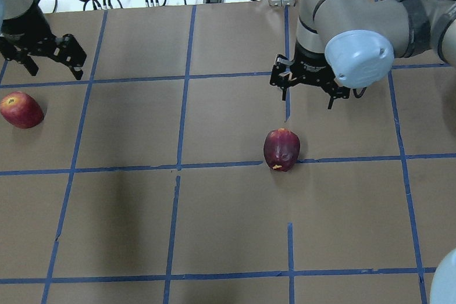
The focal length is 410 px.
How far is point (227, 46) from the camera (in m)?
1.03
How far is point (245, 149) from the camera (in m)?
0.90
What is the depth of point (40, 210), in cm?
86.9
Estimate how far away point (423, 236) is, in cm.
80.2
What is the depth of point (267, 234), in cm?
82.3
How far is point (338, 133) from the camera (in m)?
0.91
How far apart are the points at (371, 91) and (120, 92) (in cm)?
60.2
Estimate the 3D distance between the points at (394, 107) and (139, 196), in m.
0.60
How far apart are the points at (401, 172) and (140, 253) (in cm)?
56.4
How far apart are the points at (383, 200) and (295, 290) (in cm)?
25.6
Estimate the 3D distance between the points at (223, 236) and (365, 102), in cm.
44.3
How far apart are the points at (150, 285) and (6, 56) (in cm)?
51.2
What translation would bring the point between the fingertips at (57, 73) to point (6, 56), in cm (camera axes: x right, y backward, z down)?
-6.6, 5.2, -2.0
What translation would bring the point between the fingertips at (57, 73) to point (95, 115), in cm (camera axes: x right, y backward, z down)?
1.0, -14.4, 6.6
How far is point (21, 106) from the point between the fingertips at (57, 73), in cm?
17.0
